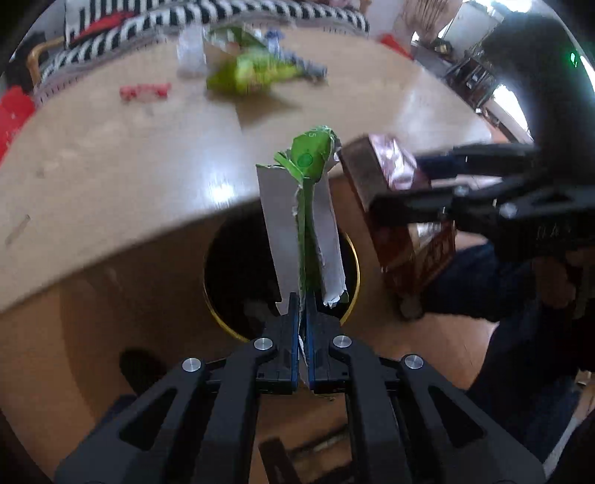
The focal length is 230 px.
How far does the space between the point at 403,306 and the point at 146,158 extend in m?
0.647

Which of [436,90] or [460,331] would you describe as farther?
[460,331]

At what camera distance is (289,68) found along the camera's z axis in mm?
197

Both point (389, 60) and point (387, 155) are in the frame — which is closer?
point (387, 155)

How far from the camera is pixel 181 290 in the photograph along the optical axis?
52.3 centimetres

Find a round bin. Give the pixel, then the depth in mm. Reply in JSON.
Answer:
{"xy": [351, 261], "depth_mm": 370}

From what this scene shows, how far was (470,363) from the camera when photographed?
57.3 centimetres

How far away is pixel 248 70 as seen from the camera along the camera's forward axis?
0.584 ft

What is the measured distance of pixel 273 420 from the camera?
428 mm

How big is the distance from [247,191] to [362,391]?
14.8 centimetres

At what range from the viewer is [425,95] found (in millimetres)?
349

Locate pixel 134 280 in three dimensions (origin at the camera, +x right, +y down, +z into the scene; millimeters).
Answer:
(-447, 107, 502)

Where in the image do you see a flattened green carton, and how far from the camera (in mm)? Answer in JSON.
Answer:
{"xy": [303, 223], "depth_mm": 105}

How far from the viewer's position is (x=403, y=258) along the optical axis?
119 mm

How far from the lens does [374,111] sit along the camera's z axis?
0.834ft

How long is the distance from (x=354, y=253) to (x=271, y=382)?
0.322 meters

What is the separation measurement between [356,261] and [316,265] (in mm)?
263

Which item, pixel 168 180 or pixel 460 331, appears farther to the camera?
pixel 460 331

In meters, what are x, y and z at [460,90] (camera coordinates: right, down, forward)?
(1.395, -1.294, 1.267)
